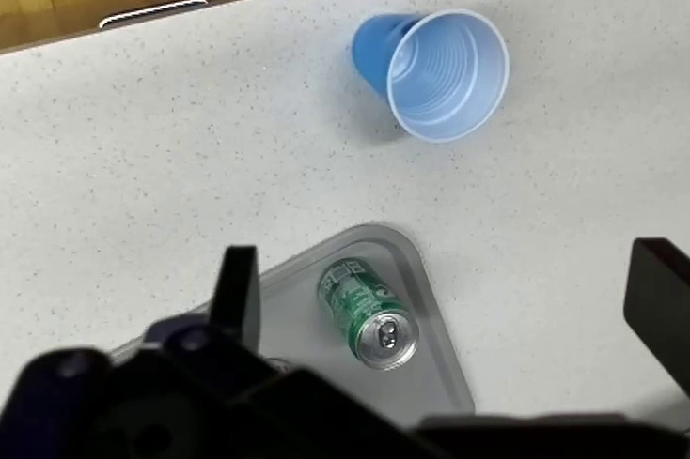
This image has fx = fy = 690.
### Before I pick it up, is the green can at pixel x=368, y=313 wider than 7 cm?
Nope.

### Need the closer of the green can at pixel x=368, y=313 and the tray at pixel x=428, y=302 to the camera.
The green can.

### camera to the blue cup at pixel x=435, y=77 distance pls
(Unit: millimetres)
Approximately 545 mm.

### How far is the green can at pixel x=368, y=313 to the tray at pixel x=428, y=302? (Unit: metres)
Approximately 0.146 m.

